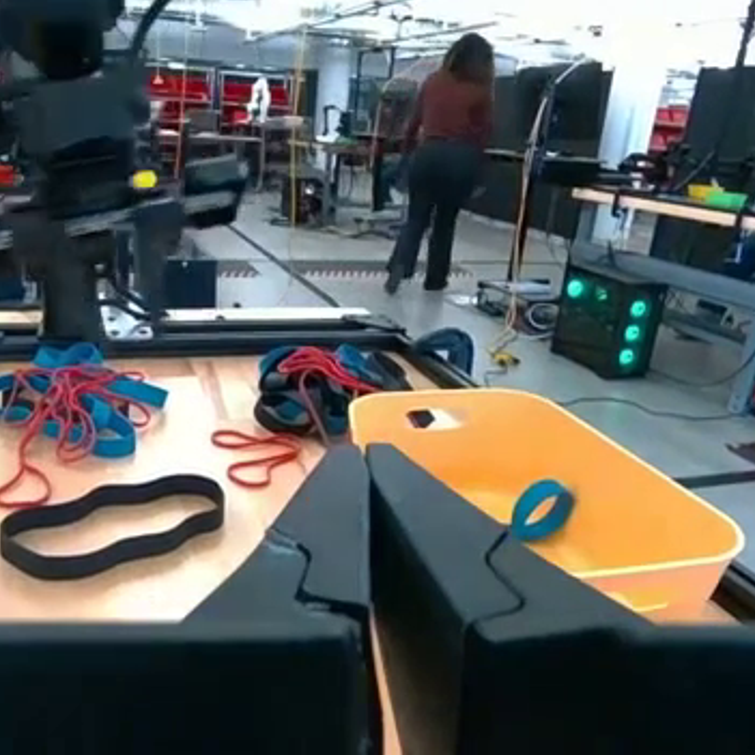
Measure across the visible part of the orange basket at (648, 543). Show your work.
Real size ≈ 21.3 cm
Opposite edges: (406, 393), (716, 583)
Size in pixels = sqrt((716 - 406)^2 + (583 - 393)^2) = 364 px
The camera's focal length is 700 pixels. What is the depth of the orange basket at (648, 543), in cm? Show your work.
Distance from the camera = focal length * real size / size in pixels = 700 * 21.3 / 364 = 41.0 cm
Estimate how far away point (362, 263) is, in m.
4.776
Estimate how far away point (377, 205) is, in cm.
550.1
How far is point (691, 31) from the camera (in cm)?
448.6
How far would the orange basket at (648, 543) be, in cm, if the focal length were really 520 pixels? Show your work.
Distance from the camera = focal length * real size / size in pixels = 520 * 21.3 / 364 = 30.4 cm
